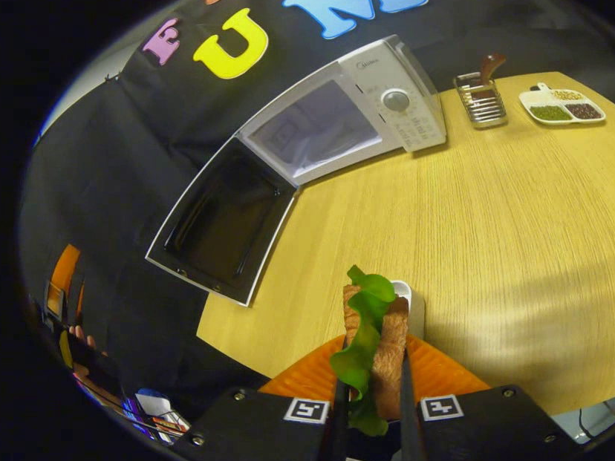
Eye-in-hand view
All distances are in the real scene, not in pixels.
[INFO] line length point (251, 97) to point (200, 98): 24.6 centimetres
[INFO] point (307, 74) distance to camera: 60.8 centimetres
[INFO] point (547, 261) distance from viewpoint: 14.1 centimetres
[INFO] point (251, 97)/point (261, 168) farther from lens: Point (251, 97)
[INFO] point (200, 98) camera range: 75.7 centimetres
[INFO] distance from camera to point (314, 283): 37.3 centimetres
[INFO] point (206, 135) camera depth: 91.7 centimetres
[INFO] 3D distance between point (307, 74) and point (314, 283): 69.4 centimetres
